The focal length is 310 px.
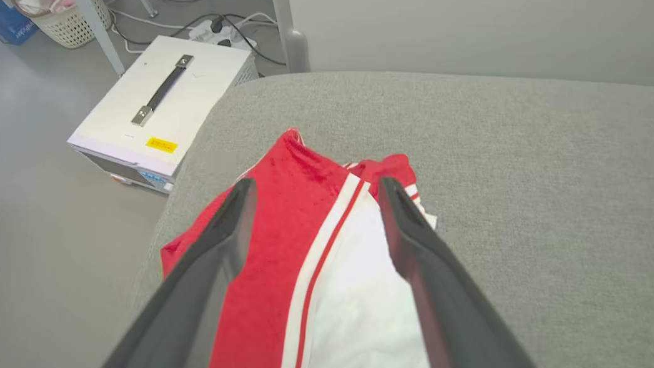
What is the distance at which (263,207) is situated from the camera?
0.643ft

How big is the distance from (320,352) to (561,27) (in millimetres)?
569

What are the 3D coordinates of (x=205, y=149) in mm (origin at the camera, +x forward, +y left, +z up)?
(317, 131, 38)

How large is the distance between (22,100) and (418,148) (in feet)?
3.923

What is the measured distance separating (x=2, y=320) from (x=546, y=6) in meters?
1.135

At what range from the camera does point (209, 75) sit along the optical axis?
607 mm

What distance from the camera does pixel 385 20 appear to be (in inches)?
19.76

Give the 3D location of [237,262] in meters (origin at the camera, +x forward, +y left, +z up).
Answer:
(0.084, 0.025, -0.022)

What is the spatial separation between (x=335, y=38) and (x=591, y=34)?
0.400 meters

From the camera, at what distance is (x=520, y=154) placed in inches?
10.68

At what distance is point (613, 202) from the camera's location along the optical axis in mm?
247

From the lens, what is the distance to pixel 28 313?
1.876 feet

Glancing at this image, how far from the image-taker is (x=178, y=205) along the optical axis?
0.941 feet

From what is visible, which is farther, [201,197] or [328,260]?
[201,197]

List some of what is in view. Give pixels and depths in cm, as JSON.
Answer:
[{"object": "garment", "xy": [281, 252], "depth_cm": 18.9}, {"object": "blue box", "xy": [0, 9], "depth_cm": 85.6}, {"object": "handle", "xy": [165, 88], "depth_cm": 58.9}, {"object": "laundry basket", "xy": [65, 14], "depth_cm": 81.5}]

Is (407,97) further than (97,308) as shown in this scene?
No

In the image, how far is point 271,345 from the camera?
0.587 feet
